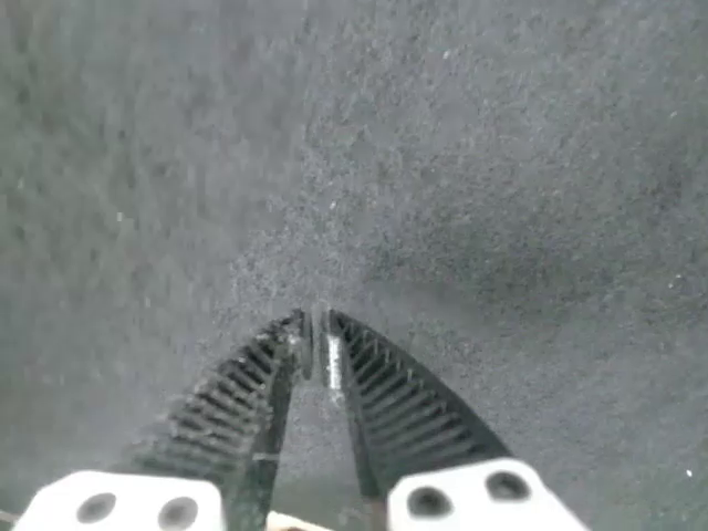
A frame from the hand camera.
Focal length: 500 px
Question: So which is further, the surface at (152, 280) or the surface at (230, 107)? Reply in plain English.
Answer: I think the surface at (152, 280).

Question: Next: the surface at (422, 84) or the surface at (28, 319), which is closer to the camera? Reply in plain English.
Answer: I'd say the surface at (422, 84).

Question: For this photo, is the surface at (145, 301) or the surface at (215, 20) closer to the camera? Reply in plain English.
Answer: The surface at (215, 20).

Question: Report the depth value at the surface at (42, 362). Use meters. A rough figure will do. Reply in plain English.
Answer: 0.16 m or so.

